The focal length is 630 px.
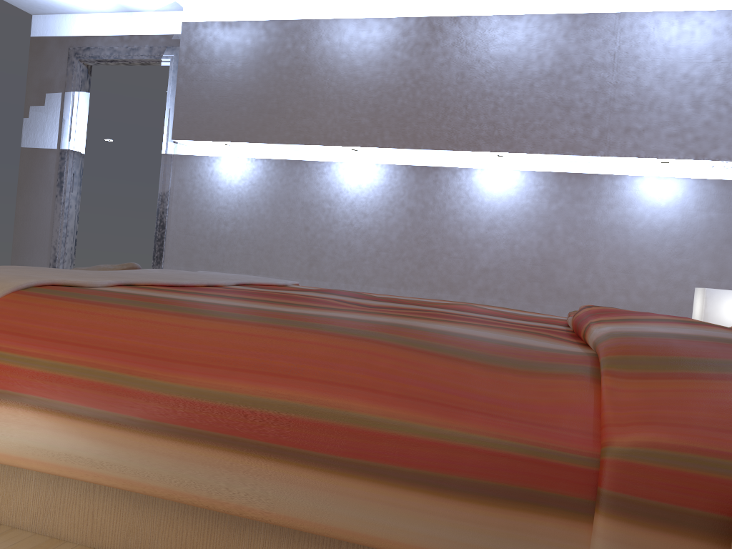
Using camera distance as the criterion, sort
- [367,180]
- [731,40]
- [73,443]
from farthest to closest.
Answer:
[367,180] → [731,40] → [73,443]

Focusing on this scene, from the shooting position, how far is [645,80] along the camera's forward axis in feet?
11.8

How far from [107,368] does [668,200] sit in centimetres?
349

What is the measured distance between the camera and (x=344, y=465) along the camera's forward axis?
1058 mm

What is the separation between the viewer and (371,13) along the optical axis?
4.08m

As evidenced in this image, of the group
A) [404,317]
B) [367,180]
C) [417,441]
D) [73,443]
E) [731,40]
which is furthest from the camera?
[367,180]

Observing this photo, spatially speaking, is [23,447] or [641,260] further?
[641,260]

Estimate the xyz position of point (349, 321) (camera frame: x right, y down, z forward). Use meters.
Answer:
(-0.03, 0.10, 1.34)

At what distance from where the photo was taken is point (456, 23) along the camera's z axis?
3920 mm

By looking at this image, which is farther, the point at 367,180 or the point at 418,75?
the point at 367,180

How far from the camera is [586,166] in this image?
154 inches

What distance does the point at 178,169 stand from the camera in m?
4.72

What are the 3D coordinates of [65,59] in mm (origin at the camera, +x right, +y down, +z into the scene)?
(-2384, -1704, 5028)

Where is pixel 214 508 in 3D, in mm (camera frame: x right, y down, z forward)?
(-271, 417, 1130)

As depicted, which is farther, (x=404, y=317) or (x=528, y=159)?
(x=528, y=159)

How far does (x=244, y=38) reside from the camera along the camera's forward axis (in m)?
4.33

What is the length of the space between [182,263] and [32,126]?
1.78 m

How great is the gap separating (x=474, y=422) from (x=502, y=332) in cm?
42

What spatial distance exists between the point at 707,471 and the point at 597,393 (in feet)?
0.65

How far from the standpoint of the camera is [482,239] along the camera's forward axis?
4078 millimetres

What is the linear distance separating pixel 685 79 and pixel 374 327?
311 centimetres

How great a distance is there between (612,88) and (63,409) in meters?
3.43

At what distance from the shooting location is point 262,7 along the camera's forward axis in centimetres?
430
